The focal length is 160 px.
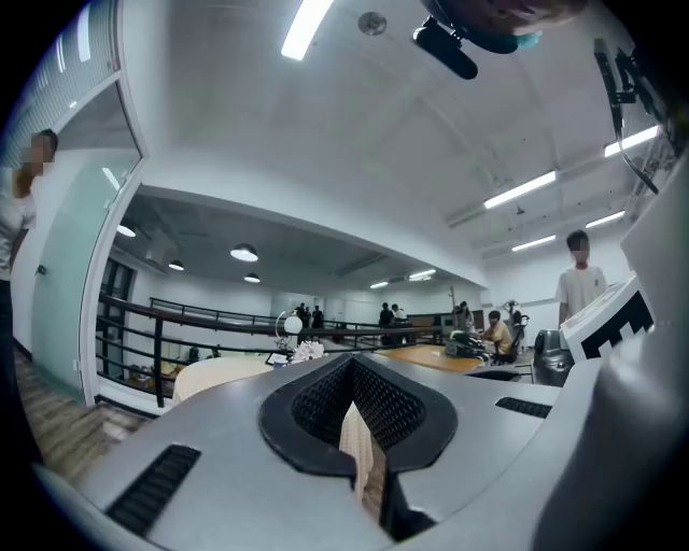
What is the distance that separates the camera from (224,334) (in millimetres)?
4859

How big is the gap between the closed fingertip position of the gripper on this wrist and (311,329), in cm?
156.9

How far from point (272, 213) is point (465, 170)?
331.2cm

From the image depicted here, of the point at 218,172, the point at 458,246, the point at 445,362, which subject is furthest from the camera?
the point at 458,246

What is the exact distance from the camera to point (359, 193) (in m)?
2.296

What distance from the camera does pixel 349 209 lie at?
2.111m

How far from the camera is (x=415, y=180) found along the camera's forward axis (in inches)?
108.28

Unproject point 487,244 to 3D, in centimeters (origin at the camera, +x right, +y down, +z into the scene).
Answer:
(433.0, -89.4, 407.1)

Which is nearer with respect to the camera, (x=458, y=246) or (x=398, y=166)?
(x=398, y=166)

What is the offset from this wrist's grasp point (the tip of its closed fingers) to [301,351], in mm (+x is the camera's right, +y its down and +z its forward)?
(-286, 433, 833)

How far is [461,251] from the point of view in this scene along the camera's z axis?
12.489ft

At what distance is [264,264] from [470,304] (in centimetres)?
749.6

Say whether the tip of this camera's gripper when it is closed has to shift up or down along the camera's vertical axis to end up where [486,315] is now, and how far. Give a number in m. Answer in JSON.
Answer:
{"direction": "down", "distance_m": 1.405}

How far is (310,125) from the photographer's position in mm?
1883

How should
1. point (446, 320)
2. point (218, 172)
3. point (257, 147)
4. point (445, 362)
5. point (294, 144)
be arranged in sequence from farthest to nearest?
point (446, 320)
point (294, 144)
point (257, 147)
point (218, 172)
point (445, 362)

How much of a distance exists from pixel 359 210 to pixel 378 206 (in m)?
0.454

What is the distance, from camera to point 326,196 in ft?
6.460

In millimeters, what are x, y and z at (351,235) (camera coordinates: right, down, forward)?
(62, -489, 2020)

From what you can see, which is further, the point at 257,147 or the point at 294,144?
the point at 294,144

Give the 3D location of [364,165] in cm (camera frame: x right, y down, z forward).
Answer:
(30.4, -185.4, 246.8)

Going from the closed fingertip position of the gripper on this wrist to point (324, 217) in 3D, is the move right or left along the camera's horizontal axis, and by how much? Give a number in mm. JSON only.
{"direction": "left", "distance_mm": 270}

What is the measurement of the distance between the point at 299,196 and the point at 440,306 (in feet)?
19.282

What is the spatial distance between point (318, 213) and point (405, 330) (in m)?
1.947

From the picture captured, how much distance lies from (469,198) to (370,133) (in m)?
2.589

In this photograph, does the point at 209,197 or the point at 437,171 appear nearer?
the point at 209,197

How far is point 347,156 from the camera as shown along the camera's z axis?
2.312 meters

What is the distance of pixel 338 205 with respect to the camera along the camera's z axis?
203.1 centimetres
